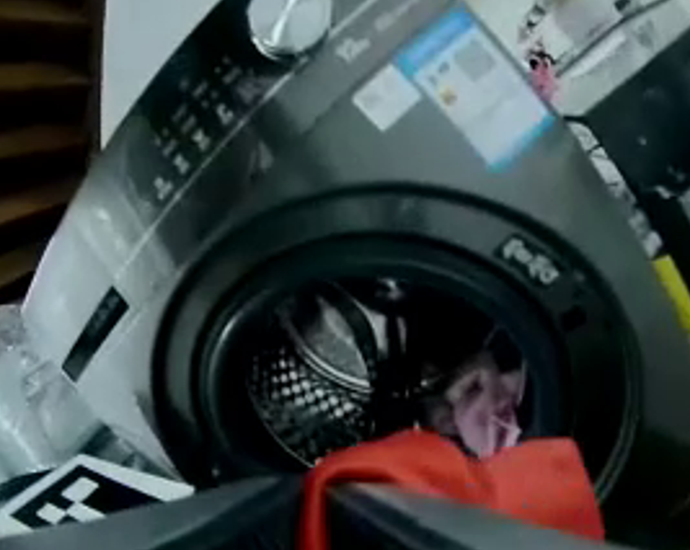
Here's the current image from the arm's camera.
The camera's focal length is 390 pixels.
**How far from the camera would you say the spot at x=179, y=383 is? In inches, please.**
around 14.9 inches

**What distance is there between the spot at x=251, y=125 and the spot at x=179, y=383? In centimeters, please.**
around 26.8 centimeters

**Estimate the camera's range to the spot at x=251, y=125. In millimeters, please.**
around 284 millimeters

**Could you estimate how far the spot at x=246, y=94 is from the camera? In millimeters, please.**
around 278 millimeters

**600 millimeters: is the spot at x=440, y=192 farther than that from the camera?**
no

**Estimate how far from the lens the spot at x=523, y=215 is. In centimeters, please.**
around 27.6 centimeters

